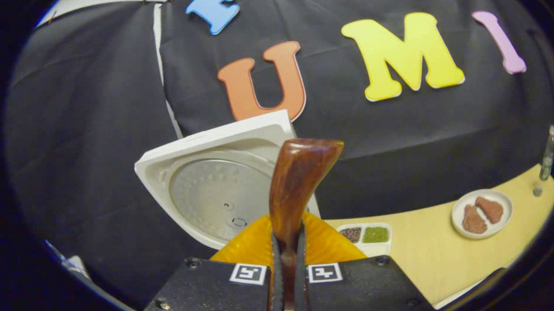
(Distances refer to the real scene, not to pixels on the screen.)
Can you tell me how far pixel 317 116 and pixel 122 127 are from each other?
2.270 feet

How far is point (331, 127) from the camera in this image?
0.53m

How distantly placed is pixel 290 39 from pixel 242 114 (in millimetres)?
324

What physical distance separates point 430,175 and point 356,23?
1.926 feet

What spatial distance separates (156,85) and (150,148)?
0.962 feet

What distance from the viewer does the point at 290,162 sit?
0.277 feet

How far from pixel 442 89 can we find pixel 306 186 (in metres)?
0.60

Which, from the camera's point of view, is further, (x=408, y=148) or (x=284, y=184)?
(x=408, y=148)

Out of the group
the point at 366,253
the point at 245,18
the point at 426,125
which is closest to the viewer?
the point at 366,253

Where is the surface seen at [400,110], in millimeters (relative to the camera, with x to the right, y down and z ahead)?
(354, -139, 449)

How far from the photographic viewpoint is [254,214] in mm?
196

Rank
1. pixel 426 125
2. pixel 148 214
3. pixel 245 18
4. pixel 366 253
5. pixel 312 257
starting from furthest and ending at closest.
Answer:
pixel 148 214
pixel 245 18
pixel 426 125
pixel 366 253
pixel 312 257

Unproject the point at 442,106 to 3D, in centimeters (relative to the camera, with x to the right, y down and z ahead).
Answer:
(49.2, -14.8, 38.3)

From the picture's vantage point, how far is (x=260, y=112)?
59.4 centimetres

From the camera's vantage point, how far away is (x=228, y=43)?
548 mm

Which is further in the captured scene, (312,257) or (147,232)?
(147,232)

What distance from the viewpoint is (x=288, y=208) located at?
94mm

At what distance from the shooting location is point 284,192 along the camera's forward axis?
0.09 meters

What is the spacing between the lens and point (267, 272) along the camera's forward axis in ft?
0.22

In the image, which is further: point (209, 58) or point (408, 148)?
point (209, 58)

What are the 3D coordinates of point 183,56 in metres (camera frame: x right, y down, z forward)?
(-0.389, -0.442, 0.603)

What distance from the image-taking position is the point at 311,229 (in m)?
0.11

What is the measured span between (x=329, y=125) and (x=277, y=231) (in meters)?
0.48
